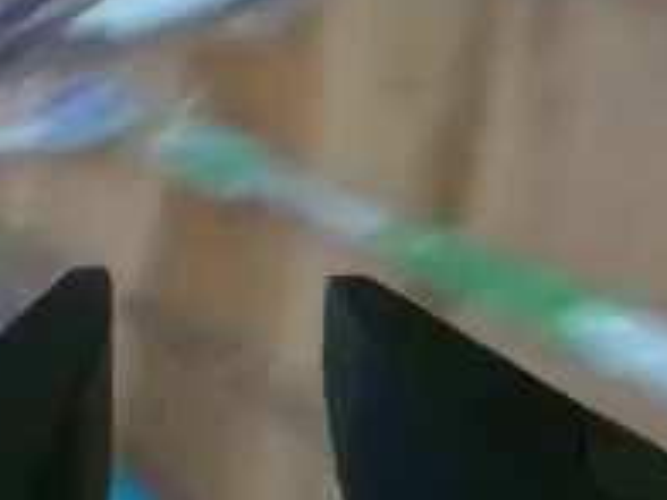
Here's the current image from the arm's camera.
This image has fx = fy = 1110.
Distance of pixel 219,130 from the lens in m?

0.317 m.

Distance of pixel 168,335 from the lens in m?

0.316 m.

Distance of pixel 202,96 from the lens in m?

0.320 m.

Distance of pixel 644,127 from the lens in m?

0.288 m.

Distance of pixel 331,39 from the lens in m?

0.311 m.

